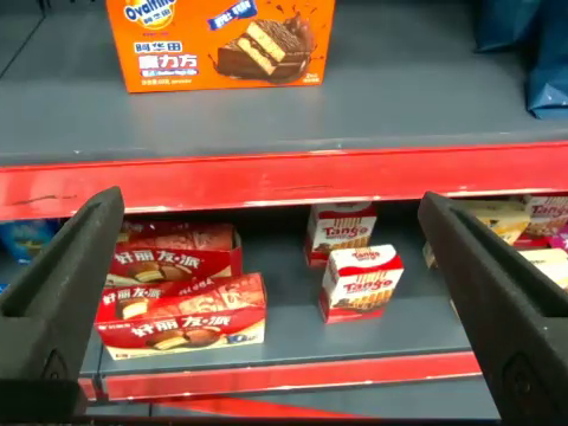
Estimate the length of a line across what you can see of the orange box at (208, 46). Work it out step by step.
Real size ≈ 17.7 cm
Opposite edges: (116, 46), (328, 46)
Size in pixels = 328 − 116 = 212 px
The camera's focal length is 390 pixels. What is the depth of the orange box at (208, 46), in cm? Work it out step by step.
Depth = focal length × real size ÷ size in pixels = 390 × 17.7 ÷ 212 = 32.6 cm
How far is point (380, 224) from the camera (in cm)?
77.1
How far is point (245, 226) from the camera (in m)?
0.763
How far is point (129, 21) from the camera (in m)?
0.305
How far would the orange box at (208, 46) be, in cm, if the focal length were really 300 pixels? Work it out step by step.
Depth = focal length × real size ÷ size in pixels = 300 × 17.7 ÷ 212 = 25.0 cm
